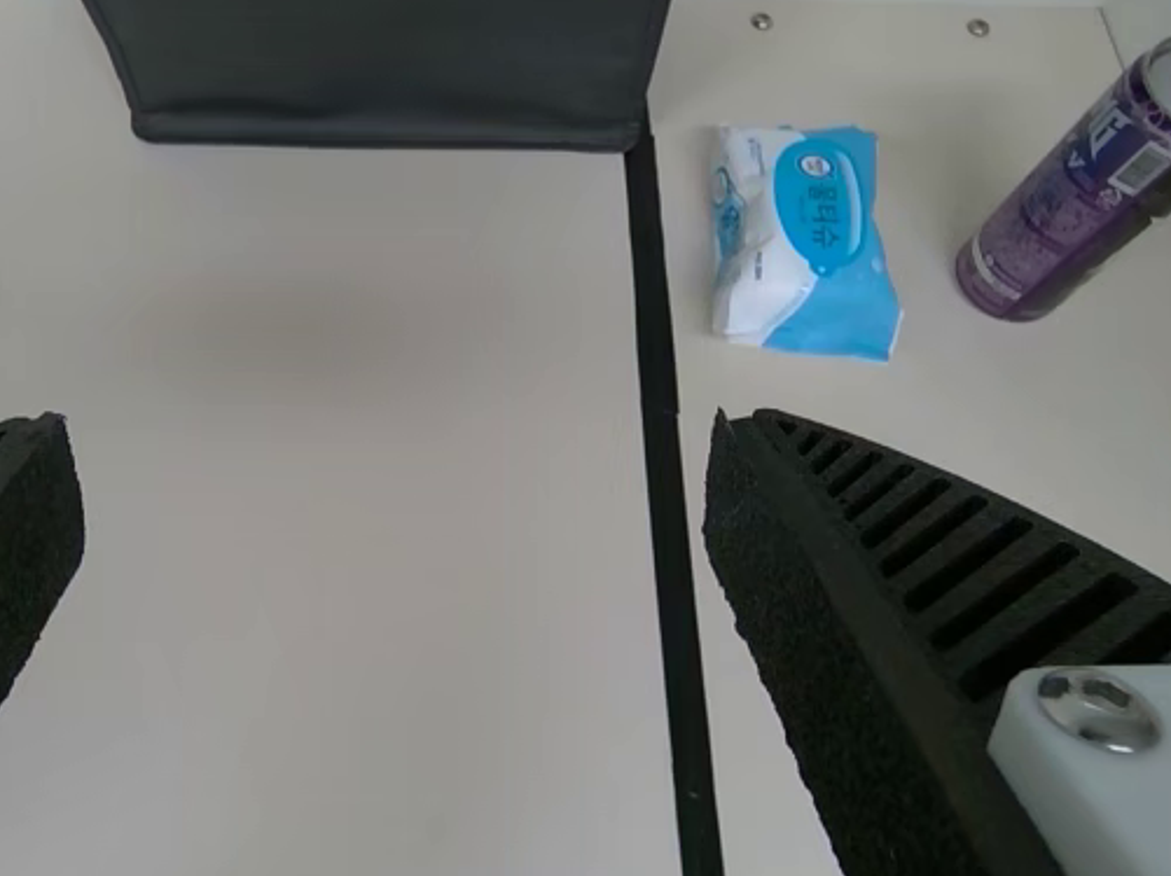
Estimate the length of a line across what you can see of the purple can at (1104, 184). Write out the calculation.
Actual size ≈ 5.3 cm
Edges: (1059, 143), (1148, 225)
Size in the image = √((1148 − 1059)² + (225 − 143)²) = 121 px
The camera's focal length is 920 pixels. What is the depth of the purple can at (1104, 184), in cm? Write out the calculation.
Distance from the camera = focal length × actual size ÷ size in the image = 920 × 5.3 ÷ 121 = 40.3 cm
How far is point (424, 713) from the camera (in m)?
0.410
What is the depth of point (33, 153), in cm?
53.8
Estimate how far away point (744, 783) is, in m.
0.399
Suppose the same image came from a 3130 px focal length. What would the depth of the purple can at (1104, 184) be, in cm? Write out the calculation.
Distance from the camera = focal length × actual size ÷ size in the image = 3130 × 5.3 ÷ 121 = 137.1 cm
